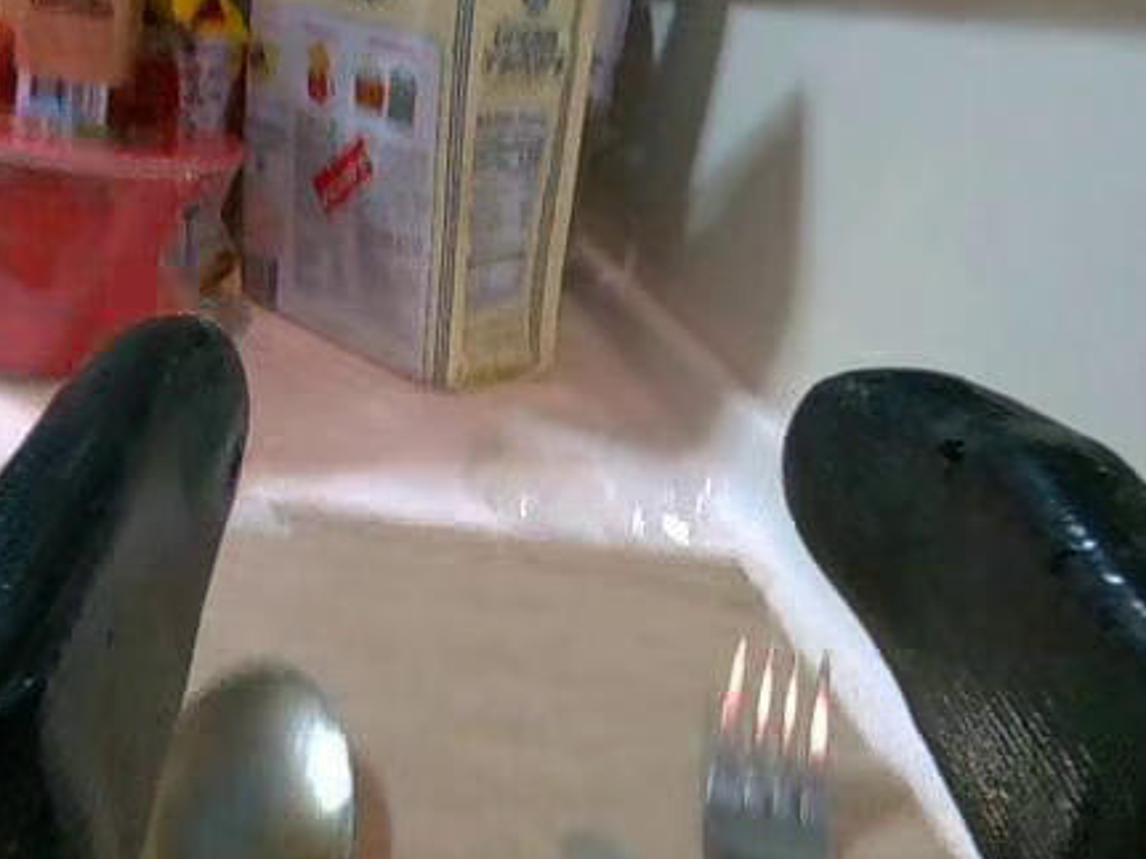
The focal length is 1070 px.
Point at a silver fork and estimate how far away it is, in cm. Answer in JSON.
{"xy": [769, 857], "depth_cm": 21.4}
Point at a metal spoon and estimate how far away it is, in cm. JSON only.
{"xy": [251, 841], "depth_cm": 19.0}
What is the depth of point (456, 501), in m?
0.354
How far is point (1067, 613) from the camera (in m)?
0.067
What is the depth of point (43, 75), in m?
0.381
